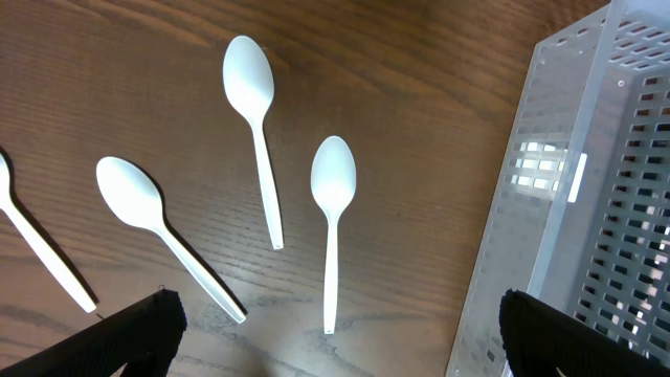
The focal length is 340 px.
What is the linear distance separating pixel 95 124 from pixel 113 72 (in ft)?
0.134

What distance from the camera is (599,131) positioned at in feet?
1.003

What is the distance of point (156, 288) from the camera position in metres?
0.275

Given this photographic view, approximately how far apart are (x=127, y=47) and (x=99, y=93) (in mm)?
40

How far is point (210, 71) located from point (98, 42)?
8.2 cm

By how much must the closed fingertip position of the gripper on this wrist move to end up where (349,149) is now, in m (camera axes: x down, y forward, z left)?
(-0.067, 0.186, -0.011)

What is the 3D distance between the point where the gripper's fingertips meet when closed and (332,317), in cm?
21.7

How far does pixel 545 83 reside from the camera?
26.5cm

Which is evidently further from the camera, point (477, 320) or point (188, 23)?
point (477, 320)

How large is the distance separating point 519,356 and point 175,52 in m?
0.281

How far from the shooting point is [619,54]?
27.6 cm

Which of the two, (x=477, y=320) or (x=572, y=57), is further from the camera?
(x=477, y=320)

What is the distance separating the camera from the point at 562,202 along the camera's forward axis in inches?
8.68

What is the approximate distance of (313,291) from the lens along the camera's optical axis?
292 mm

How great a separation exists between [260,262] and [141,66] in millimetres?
177

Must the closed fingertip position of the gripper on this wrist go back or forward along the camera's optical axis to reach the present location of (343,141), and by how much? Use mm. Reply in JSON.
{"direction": "forward", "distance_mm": 184}

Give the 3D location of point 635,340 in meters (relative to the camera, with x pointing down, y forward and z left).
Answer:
(0.117, 0.261, -0.231)

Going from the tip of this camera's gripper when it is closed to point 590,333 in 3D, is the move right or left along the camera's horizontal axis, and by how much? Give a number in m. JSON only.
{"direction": "right", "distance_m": 0.052}

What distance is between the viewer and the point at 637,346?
26.0 cm

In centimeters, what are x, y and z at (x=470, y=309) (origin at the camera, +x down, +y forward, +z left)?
(10.7, 30.1, -11.8)

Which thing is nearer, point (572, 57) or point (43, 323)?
point (572, 57)

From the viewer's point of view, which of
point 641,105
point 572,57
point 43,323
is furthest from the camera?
point 641,105

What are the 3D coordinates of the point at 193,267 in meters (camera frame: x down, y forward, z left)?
(0.063, 0.275, 0.117)

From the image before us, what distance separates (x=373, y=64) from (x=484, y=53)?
0.097m

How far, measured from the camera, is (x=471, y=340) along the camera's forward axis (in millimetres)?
291

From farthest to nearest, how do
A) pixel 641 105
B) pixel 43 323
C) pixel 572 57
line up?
pixel 641 105 > pixel 43 323 > pixel 572 57

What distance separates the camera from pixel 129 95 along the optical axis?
25.6 cm
